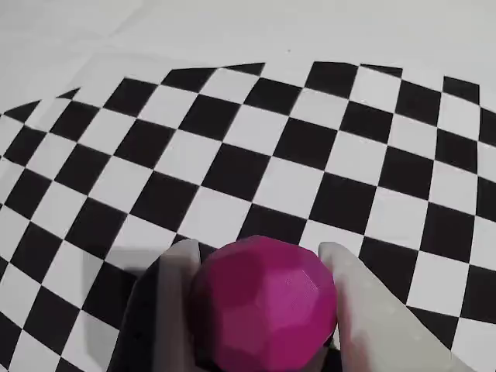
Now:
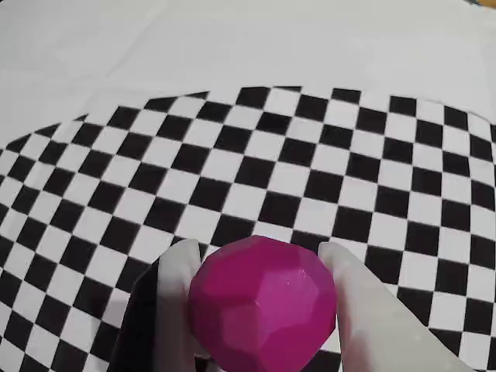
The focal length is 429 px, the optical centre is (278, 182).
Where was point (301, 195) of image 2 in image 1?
[417, 246]
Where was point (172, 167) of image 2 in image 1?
[205, 183]
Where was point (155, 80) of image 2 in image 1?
[182, 43]
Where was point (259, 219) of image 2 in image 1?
hidden
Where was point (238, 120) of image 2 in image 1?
[313, 112]
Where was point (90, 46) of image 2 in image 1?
out of view
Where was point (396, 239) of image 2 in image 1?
out of view
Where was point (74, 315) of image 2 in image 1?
out of view
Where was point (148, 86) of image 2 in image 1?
[171, 51]
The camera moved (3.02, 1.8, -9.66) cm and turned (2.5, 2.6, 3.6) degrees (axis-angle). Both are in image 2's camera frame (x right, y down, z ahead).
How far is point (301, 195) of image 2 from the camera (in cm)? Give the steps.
Match in image 1: (417, 246)
Lens distortion: too large to triangulate
Depth by eye ≈ 23.5 cm
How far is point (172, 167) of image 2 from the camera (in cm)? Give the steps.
Match in image 1: (205, 183)
Lens distortion: small
Without the rotation = (205, 183) rotated by (-2.5, -2.6, -3.6) degrees = (186, 207)
Disparity in y = 207 - 167 = 40 px
Pixels from centre = 207 - 182 = 25 px
Depth = (focal length × move down - pixels from centre × move ahead) / disparity = (429 × 1.8 - 25 × (-9.66)) / 40 = (772.2 - (-241.5)) / 40 = 1013.7 / 40 = 25.3 cm
